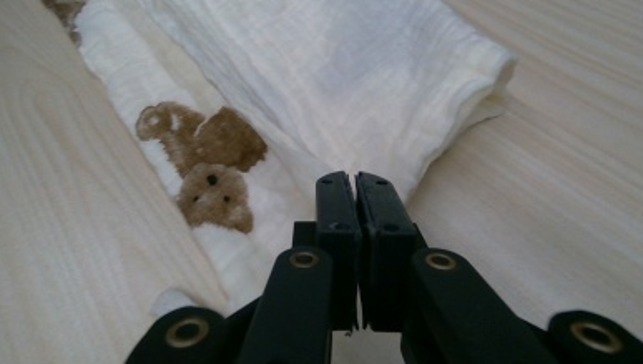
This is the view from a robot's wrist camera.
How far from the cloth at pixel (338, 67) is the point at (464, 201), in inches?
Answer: 3.4 in.
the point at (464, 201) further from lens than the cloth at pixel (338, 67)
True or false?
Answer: False.
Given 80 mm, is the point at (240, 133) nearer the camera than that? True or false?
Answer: False.
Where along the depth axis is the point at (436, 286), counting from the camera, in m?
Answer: 0.063 m.
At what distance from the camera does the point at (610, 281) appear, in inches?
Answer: 4.8 in.
